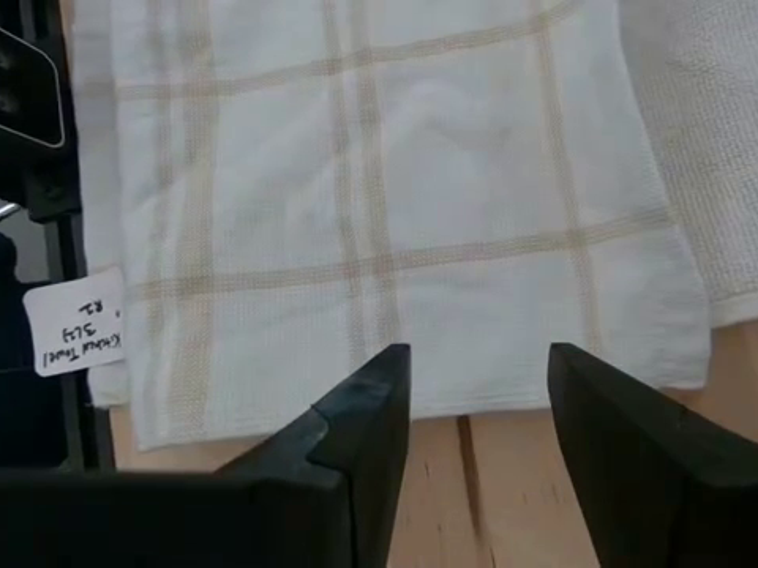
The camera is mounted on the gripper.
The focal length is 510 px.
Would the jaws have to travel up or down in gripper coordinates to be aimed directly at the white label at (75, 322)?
down
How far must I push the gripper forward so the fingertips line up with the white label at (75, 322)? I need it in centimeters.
8.8 cm
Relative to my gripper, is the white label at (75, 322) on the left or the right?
left
